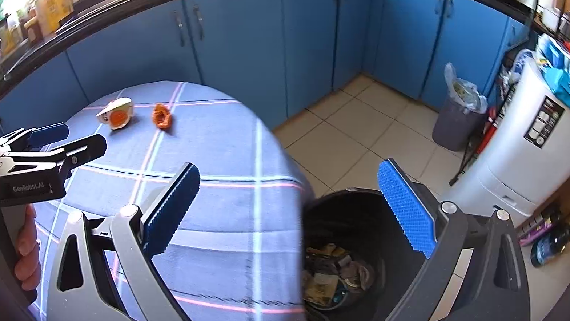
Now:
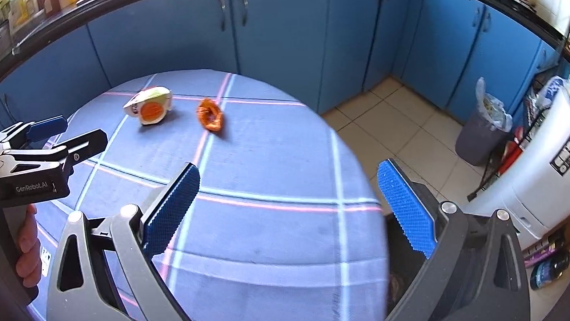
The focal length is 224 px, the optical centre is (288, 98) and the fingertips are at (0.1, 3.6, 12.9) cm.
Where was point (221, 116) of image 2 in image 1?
[169, 116]
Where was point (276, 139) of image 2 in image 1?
[211, 131]
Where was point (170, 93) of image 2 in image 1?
[132, 102]
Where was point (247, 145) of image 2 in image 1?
[188, 137]
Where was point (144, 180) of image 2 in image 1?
[110, 171]
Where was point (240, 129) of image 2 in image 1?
[184, 125]
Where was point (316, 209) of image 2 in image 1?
[236, 185]
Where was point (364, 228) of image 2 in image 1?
[278, 202]
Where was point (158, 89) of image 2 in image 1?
[122, 99]
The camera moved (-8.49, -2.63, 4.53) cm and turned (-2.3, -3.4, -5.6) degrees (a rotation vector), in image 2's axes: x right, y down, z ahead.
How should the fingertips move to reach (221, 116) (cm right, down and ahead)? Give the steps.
Match in image 1: (169, 116)
Lens distortion: too large to triangulate
Depth ≈ 29.4 cm
Right of the camera ≈ -9.2 cm
Down from the camera ≈ 2.4 cm
From the fingertips = (right, down, depth) − fingertips = (-9.2, 2.4, 29.4) − (0.1, 3.6, 12.9) = (-9.3, -1.2, 16.5) cm
If I closed now, would that point be between the fingertips? no
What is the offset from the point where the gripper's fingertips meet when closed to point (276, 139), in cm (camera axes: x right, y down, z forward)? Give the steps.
Match in image 1: (211, 131)
Lens distortion: too large to triangulate
Depth ≈ 27.9 cm
Right of the camera = (x − centre x) × depth / focal length = (276 − 288) × 27.9 / 224 = -1.5 cm
Down from the camera = (y − centre y) × depth / focal length = (139 − 98) × 27.9 / 224 = 5.1 cm
From the fingertips = (right, down, depth) − fingertips = (-1.5, 5.1, 27.9) − (0.1, 3.6, 12.9) = (-1.6, 1.5, 15.0) cm
If I closed now, would that point be between the fingertips? no
